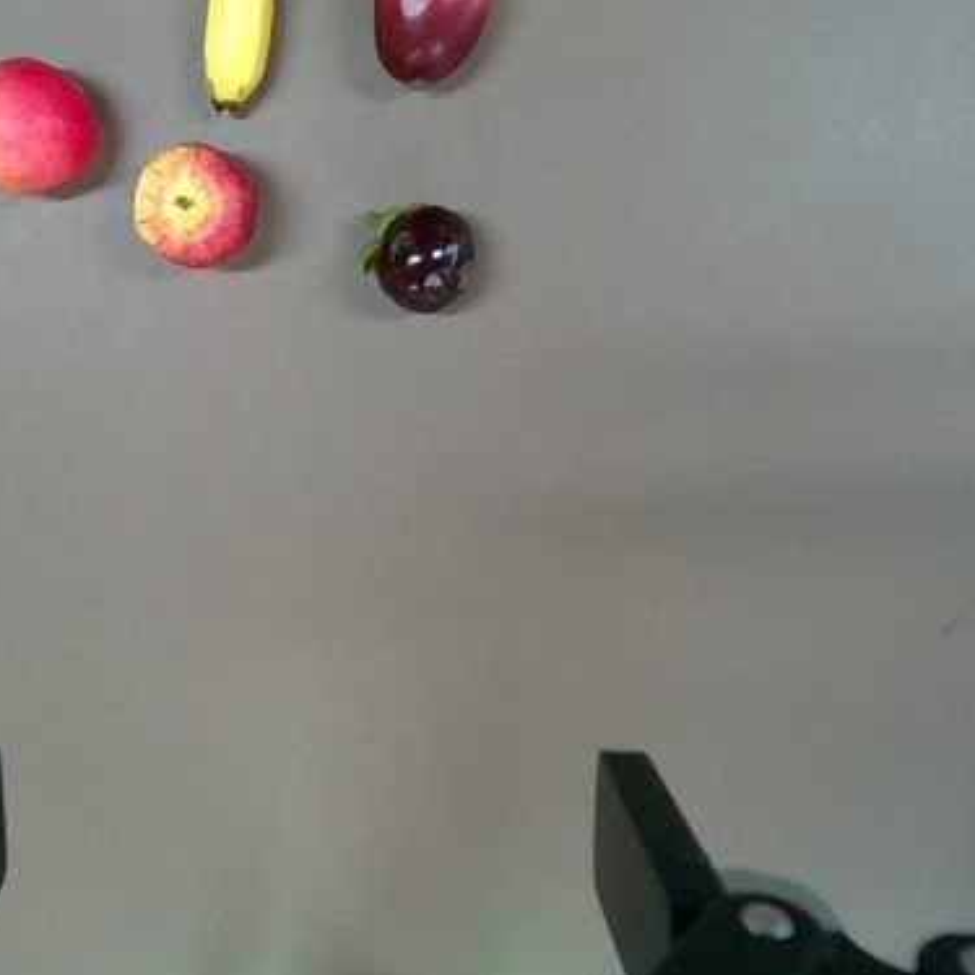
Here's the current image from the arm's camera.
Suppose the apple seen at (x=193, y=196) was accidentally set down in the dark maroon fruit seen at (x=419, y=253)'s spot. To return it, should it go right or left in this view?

Left

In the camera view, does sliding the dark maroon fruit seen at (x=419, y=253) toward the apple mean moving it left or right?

Left

